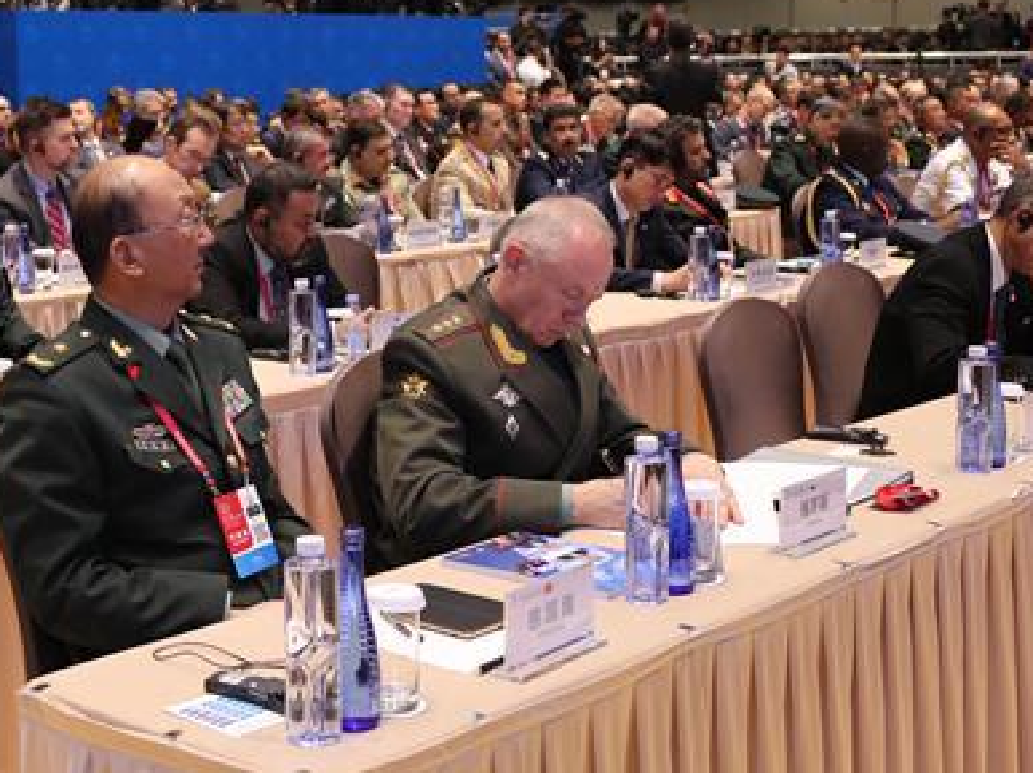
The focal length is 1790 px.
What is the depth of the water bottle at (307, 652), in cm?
209.4
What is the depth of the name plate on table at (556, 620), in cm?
230.9
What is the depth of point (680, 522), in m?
2.631
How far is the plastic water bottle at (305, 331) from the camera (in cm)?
481.2
